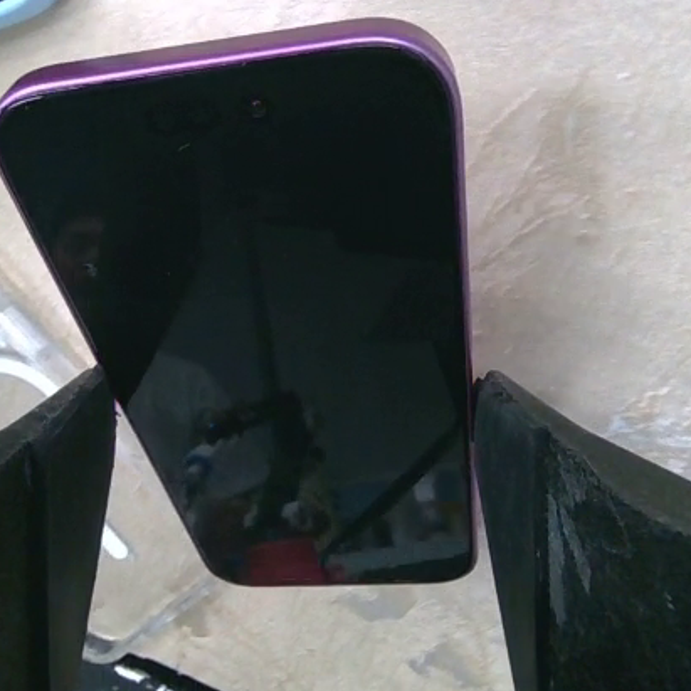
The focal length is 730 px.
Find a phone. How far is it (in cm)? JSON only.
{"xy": [234, 168], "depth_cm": 10.8}
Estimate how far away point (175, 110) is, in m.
0.10
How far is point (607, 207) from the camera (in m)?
0.16
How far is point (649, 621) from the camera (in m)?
0.07
